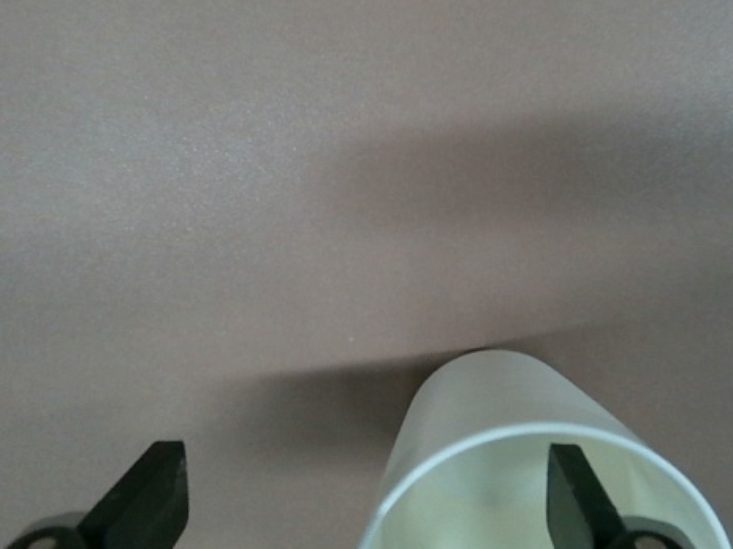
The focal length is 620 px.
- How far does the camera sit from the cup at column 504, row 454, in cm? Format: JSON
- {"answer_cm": 20.2}
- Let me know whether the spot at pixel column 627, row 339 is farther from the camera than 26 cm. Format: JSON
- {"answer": false}
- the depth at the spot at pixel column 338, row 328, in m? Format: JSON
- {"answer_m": 0.199}
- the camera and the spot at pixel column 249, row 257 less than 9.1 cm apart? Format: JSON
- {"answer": false}
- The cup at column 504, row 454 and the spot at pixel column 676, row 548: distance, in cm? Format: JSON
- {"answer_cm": 9.9}
